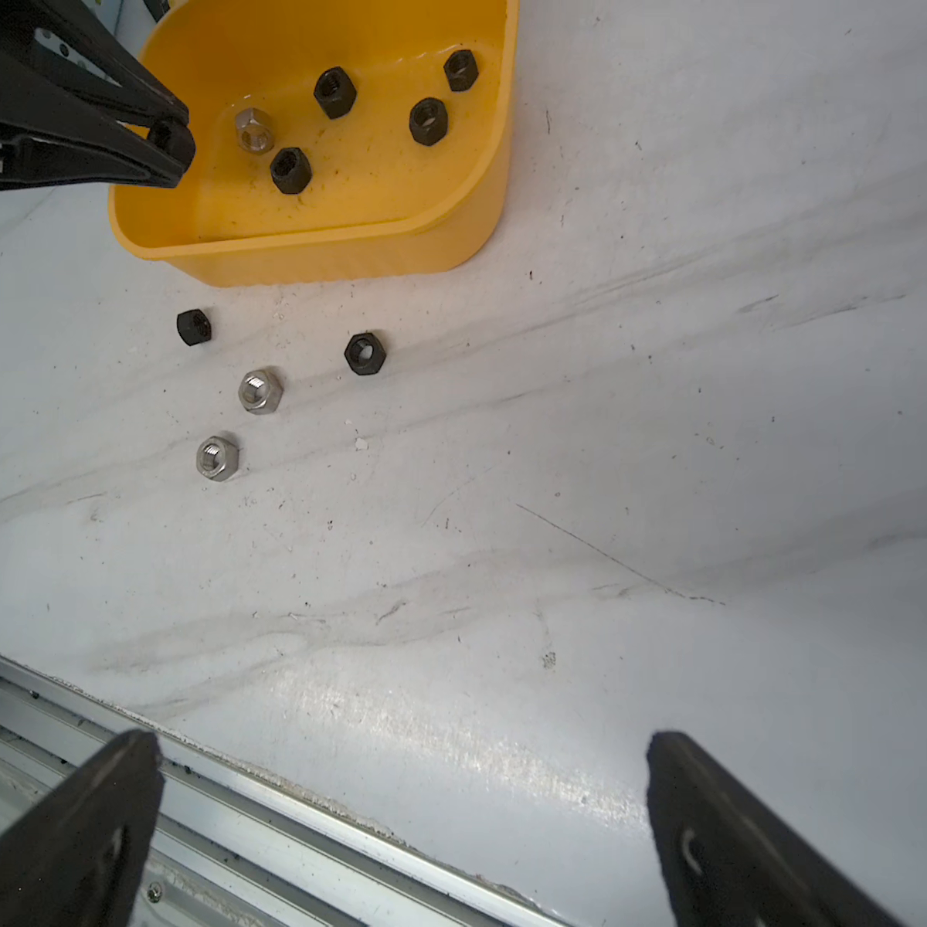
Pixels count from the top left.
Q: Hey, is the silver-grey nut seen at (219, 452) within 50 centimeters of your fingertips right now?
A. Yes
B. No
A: A
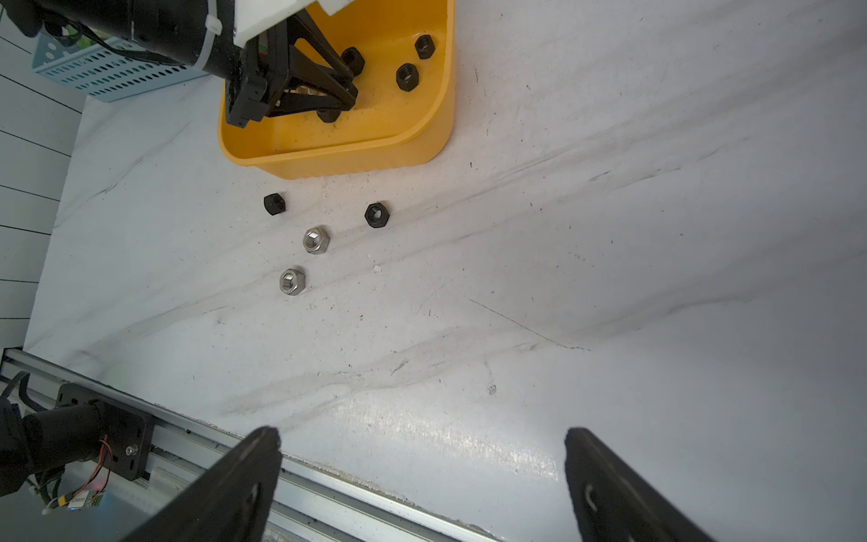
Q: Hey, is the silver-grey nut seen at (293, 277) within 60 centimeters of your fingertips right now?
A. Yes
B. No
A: A
